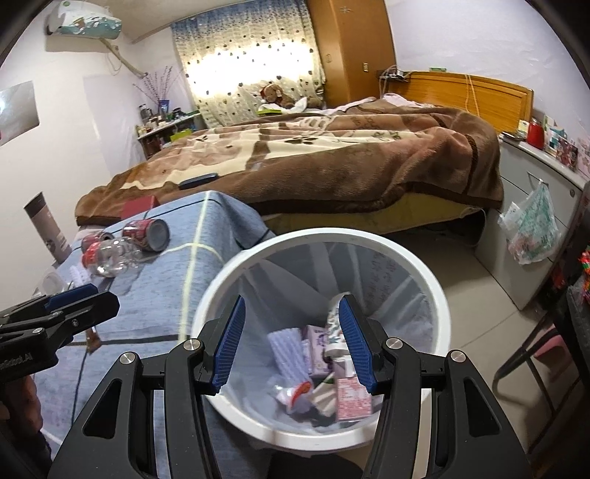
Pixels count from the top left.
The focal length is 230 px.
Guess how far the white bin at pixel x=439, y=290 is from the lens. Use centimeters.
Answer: It's 17 centimeters away.
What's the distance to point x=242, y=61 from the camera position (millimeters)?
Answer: About 1886 millimeters.
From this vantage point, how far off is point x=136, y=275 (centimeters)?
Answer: Roughly 28 centimeters.
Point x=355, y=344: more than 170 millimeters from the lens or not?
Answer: no
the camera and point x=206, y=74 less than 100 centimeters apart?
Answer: no
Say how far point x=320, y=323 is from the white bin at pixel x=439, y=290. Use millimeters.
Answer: 199 millimeters
